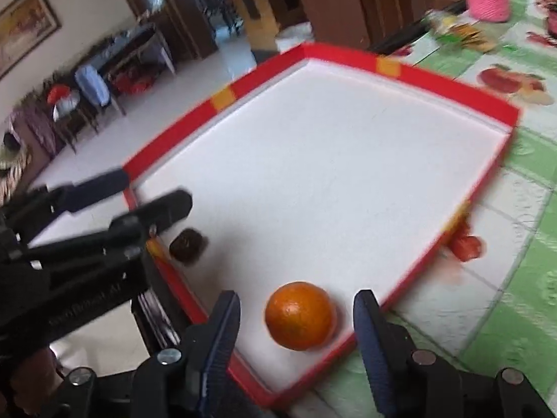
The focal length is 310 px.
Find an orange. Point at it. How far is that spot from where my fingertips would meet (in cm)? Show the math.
Where the fingertips would meet: pixel (297, 306), depth ≈ 12.9 cm
Orange: pixel (299, 313), depth ≈ 13.9 cm
Ahead = object depth − fingertip depth = 13.9 − 12.9 = 1.0 cm
Right of the fingertips ≈ 0.1 cm
Down from the fingertips ≈ 0.6 cm
Distance = √(ahead² + right² + down²) = √(1.0² + 0.1² + 0.6²) = 1.2 cm
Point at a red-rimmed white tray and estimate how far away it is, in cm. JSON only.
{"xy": [333, 167], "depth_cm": 22.7}
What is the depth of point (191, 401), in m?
0.064
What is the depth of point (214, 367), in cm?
7.8
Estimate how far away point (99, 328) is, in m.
1.140
